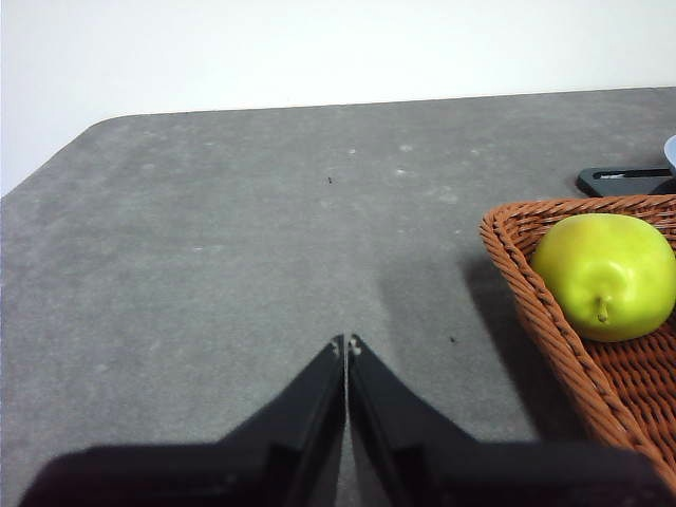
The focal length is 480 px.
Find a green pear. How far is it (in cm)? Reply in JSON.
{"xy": [604, 275], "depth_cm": 23.4}
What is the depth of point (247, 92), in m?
0.708
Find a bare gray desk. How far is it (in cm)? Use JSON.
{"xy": [233, 233], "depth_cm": 42.1}
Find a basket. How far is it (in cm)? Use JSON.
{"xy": [549, 338], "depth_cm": 21.5}
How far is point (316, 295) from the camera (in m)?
0.344
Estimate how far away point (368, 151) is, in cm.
57.1
